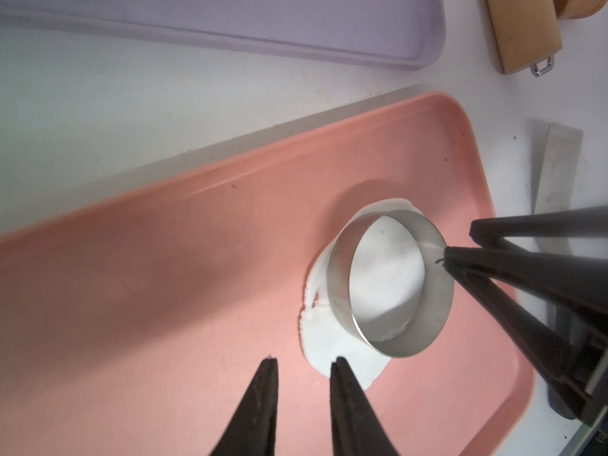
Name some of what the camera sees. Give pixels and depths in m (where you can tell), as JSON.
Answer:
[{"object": "metal ring", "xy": [436, 304]}, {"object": "dough", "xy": [324, 350], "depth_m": 0.163}, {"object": "pink tray", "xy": [143, 295], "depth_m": 0.131}]

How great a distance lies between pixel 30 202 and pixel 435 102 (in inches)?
10.05

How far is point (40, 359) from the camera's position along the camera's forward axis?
11.8cm

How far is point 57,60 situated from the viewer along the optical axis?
120 millimetres

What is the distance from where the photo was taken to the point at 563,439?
0.26 m

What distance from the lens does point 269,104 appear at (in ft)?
0.51

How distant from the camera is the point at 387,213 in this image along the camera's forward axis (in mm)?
176

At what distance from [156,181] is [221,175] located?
33mm

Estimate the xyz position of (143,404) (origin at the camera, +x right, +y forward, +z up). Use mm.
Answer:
(-82, 131, -84)

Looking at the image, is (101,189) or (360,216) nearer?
(101,189)

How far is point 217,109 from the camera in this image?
14.4cm

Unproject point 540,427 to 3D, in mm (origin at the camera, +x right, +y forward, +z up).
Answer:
(228, 244, -180)

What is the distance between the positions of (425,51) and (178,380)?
26.7cm

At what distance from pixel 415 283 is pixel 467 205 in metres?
0.08

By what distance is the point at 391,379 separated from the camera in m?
0.18

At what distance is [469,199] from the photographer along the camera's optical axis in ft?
0.69

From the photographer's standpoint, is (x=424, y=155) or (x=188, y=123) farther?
(x=424, y=155)
